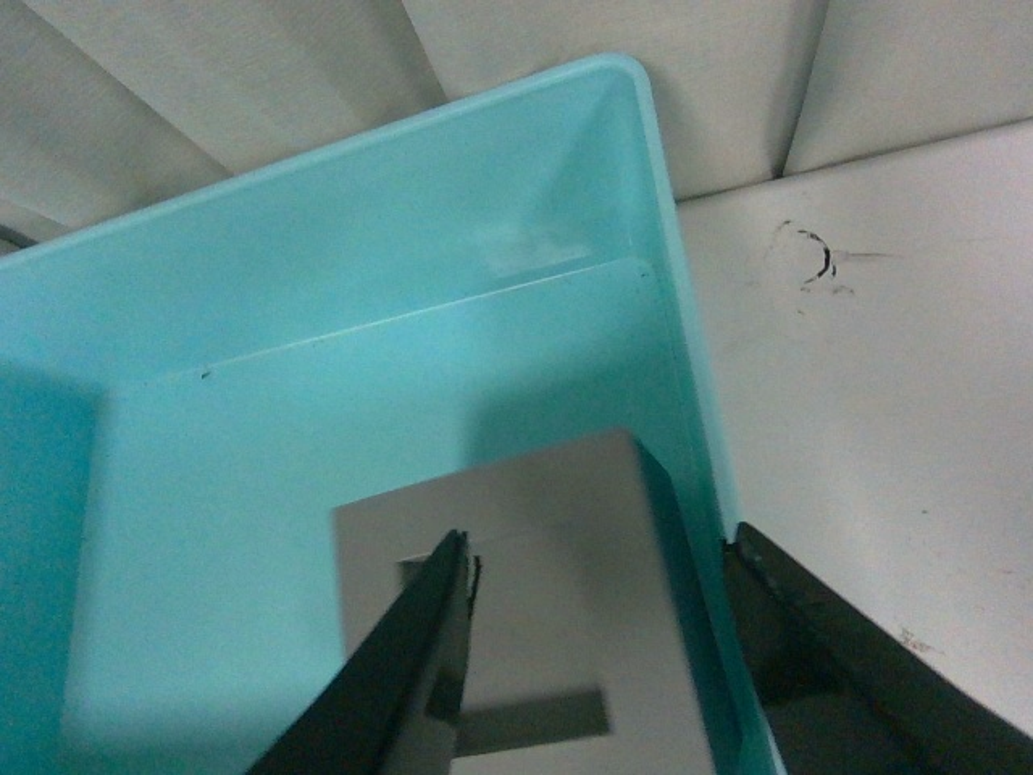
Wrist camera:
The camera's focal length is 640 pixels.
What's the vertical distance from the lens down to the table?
250 mm
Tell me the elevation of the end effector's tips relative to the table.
149 mm
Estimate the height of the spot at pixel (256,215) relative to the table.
88 mm
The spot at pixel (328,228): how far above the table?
73 mm
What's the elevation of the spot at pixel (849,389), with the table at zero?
0 mm
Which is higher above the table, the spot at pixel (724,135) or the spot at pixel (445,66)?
the spot at pixel (445,66)
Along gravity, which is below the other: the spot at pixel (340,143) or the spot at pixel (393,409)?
the spot at pixel (393,409)
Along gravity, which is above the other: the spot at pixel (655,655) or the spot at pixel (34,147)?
the spot at pixel (34,147)
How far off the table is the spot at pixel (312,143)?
98 mm
